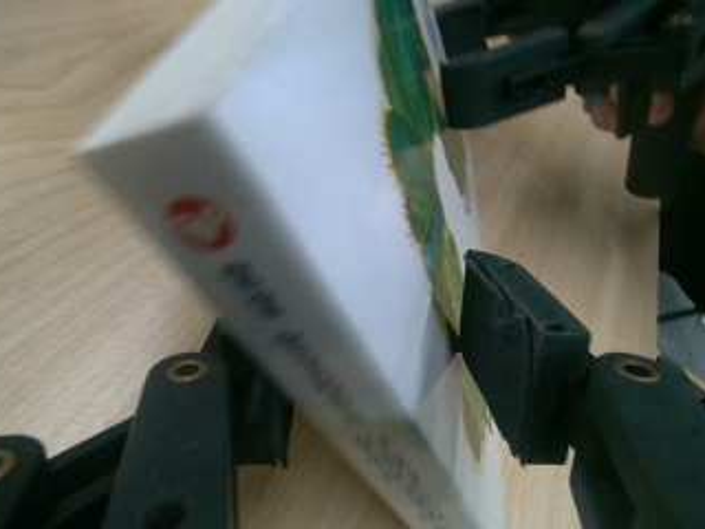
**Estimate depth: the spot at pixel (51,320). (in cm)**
11.7

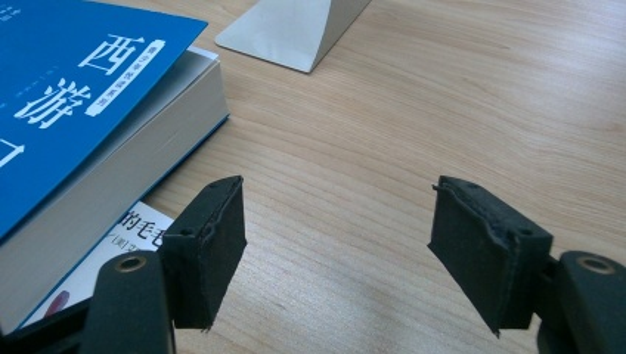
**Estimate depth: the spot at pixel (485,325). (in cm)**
13.0

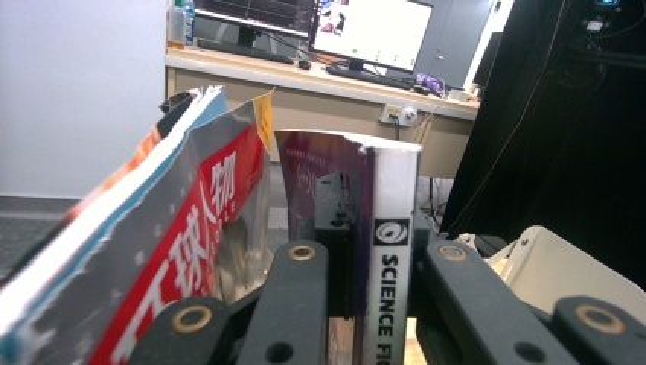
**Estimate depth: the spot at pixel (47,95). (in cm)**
120.5

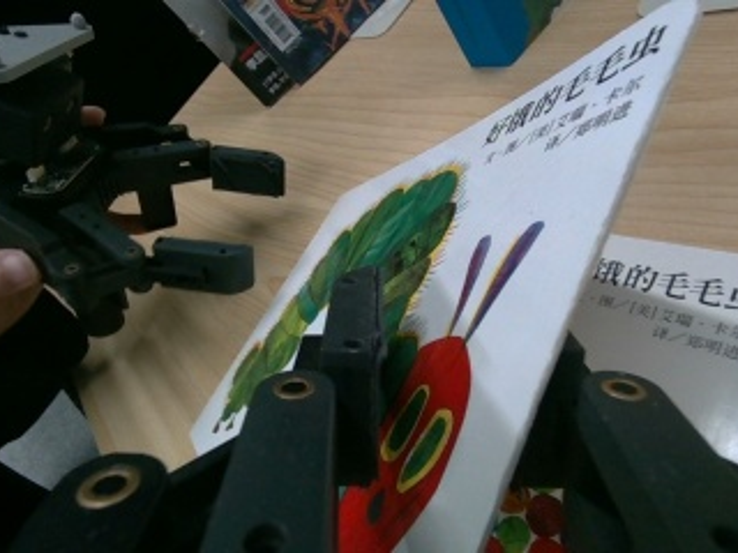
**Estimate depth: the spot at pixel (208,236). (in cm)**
34.0

